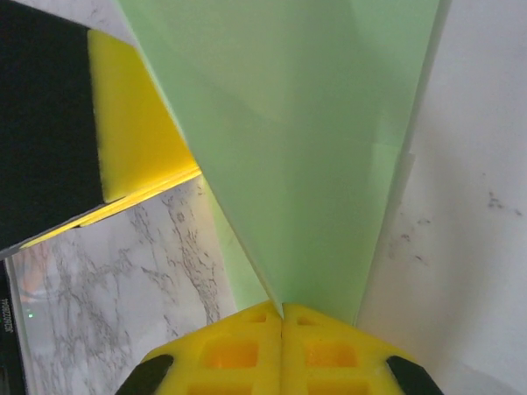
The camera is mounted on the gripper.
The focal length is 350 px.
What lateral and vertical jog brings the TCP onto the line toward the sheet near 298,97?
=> Right: 0.2 inches, up: 2.1 inches.
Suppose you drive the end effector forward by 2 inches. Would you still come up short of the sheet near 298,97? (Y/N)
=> N.
